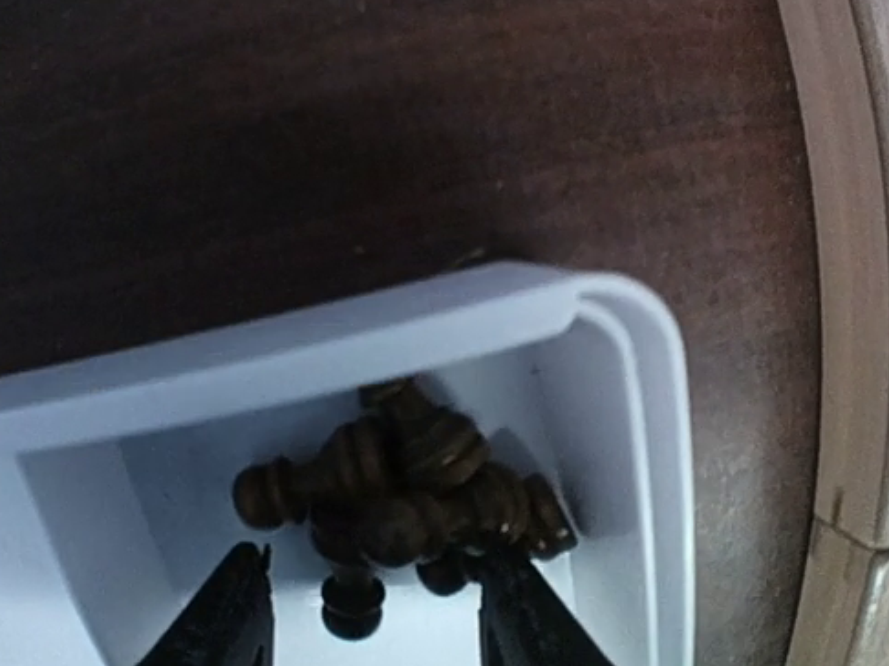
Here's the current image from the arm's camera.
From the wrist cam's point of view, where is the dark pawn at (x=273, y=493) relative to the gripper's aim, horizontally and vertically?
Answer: 17mm left / 12mm up
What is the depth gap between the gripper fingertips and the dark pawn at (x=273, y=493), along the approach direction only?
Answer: approximately 7mm
